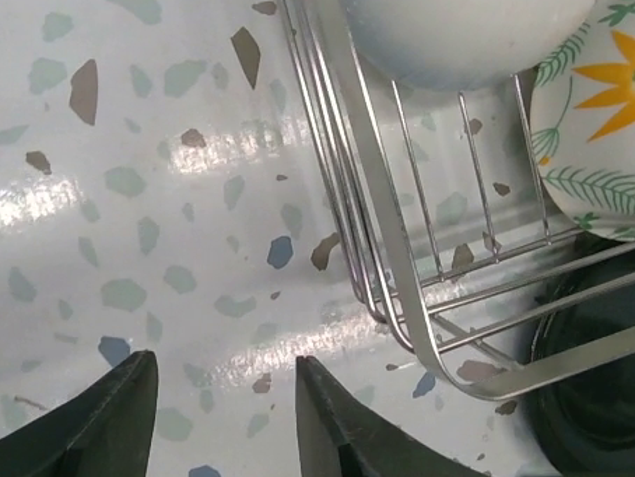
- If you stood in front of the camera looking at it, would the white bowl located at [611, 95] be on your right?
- no
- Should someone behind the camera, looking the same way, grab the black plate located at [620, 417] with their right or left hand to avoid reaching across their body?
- right
